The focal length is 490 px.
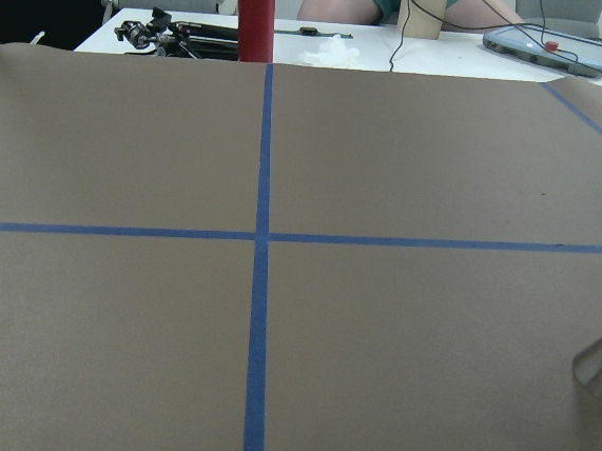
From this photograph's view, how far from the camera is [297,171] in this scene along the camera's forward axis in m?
0.458

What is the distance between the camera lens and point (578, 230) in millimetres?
412

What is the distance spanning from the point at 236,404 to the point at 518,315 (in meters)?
0.194

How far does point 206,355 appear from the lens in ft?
0.919

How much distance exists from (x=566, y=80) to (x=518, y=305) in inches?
20.69

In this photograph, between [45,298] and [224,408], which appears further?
[45,298]

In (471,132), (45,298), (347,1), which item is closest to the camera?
(45,298)

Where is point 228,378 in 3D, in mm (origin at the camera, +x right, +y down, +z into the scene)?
(-40, 84, 269)

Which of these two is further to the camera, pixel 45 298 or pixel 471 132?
pixel 471 132

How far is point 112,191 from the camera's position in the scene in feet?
1.338

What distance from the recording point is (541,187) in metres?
0.467

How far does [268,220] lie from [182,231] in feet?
0.219

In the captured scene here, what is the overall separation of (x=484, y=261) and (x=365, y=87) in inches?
13.82

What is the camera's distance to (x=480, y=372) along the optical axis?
0.284 meters

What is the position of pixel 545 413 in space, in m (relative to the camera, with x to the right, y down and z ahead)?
(0.134, 0.103, 0.265)

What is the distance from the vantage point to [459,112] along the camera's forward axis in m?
0.602

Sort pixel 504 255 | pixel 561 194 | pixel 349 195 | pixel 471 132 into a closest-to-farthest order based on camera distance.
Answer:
pixel 504 255
pixel 349 195
pixel 561 194
pixel 471 132

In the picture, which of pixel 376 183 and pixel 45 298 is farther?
pixel 376 183

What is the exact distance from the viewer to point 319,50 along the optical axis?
1.075 meters

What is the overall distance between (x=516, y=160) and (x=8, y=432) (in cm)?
48.3

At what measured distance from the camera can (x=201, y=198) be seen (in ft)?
1.341

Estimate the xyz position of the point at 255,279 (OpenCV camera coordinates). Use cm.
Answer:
(-3.1, 3.7, 33.4)

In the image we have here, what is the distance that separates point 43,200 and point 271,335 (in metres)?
0.225
